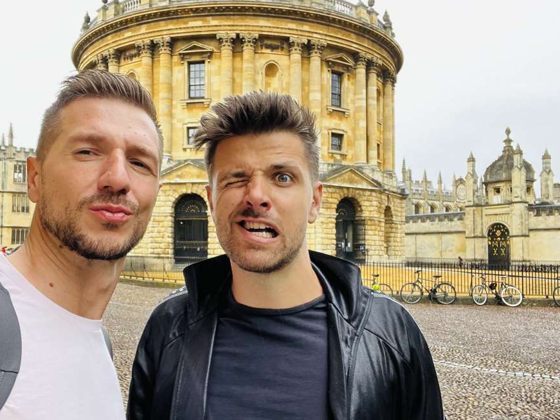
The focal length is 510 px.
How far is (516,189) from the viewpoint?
35.3m

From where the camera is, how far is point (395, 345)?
191 centimetres

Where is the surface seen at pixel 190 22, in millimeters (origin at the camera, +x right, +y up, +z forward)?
(-5687, 11902, 32094)

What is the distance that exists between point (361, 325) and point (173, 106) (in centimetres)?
3244

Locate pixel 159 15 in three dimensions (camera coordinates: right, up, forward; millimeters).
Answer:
(-7743, 12447, 32264)

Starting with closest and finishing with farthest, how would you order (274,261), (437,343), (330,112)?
(274,261) < (437,343) < (330,112)

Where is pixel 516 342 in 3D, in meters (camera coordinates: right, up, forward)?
(5.03, -2.82, 10.98)

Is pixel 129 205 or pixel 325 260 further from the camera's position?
pixel 325 260

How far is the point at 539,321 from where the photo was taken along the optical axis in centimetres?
1439

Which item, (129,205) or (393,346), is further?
(393,346)

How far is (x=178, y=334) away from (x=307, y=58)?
3310cm

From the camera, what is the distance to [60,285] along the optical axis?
1.47 meters

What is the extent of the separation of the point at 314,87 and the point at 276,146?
31.7 meters

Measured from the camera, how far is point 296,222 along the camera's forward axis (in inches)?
76.7

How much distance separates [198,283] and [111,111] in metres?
0.77

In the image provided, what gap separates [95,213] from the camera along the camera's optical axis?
5.01 ft

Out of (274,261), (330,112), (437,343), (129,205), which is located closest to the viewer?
(129,205)

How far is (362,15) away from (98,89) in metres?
36.7

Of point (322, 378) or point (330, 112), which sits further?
point (330, 112)

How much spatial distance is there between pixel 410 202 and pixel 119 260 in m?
73.3

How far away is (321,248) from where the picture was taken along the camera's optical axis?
3027cm

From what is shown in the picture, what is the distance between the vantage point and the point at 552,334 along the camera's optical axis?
12.1 m

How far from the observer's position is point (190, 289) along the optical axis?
2.01 meters
